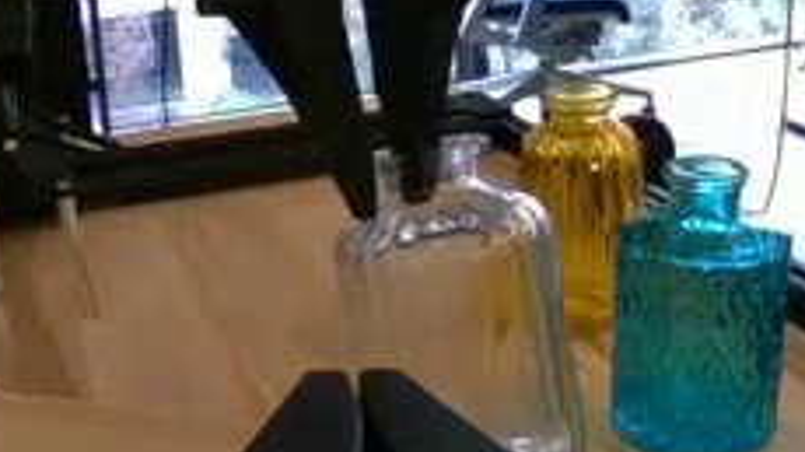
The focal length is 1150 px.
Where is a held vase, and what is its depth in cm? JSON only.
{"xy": [467, 320], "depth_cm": 29.9}
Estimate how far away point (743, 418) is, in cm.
43.2
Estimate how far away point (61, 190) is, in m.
0.76
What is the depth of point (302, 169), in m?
0.81
